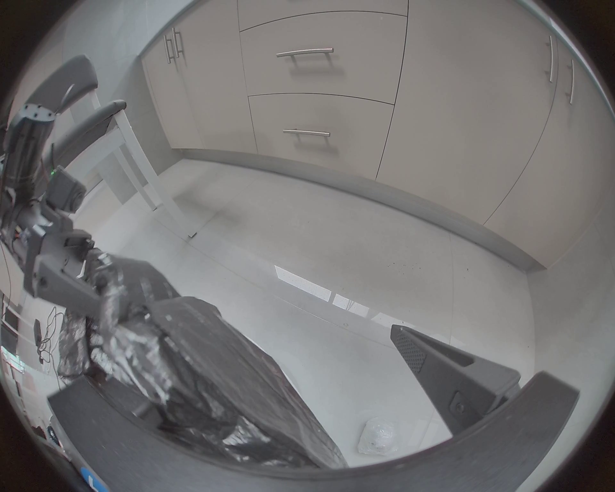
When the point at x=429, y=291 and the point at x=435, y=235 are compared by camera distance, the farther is the point at x=435, y=235.
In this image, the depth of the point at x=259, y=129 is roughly 50.2cm.
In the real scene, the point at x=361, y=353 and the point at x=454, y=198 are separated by 48.0cm, point to point.
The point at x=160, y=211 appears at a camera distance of 58.3cm.
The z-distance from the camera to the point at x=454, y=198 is 36.9cm.
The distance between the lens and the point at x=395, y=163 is 39.7cm.
